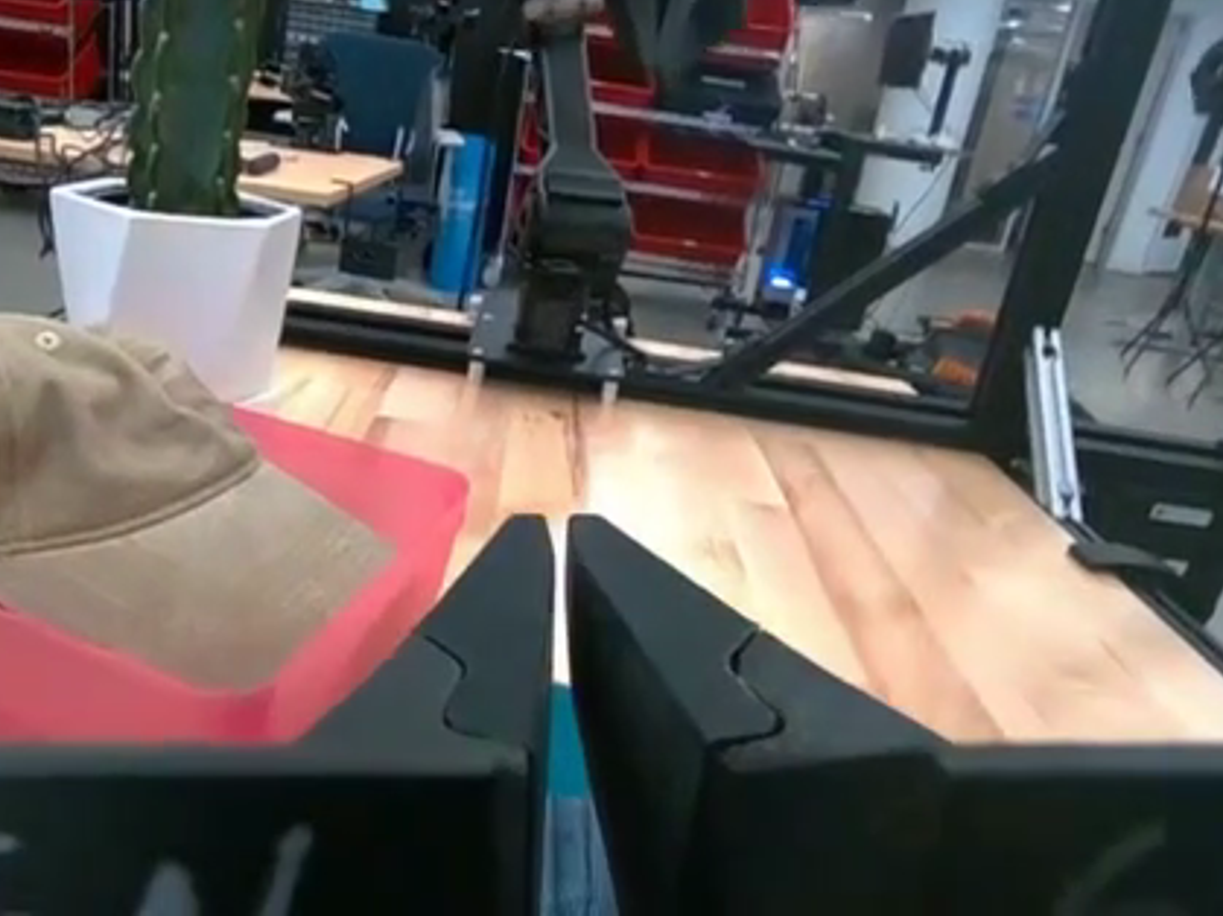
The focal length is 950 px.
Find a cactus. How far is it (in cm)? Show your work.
Location: (199, 42)
Edge pixels: (141, 31), (266, 44)
Span in the image = √((266 − 141)² + (44 − 31)²) = 126 px
Real span ≈ 6.7 cm
Distance = focal length × real span ÷ span in the image = 950 × 6.7 ÷ 126 = 50.5 cm
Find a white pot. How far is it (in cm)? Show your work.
Location: (179, 281)
Edge pixels: (60, 274), (283, 305)
Span in the image = √((283 − 60)² + (305 − 274)²) = 225 px
Real span ≈ 13.1 cm
Distance = focal length × real span ÷ span in the image = 950 × 13.1 ÷ 225 = 55.3 cm
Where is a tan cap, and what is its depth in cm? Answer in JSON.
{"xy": [62, 462], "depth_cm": 32.4}
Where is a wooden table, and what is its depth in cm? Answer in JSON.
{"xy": [847, 567], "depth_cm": 54.8}
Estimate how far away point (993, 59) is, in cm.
444.4
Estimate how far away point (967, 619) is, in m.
0.507
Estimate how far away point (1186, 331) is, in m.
4.264
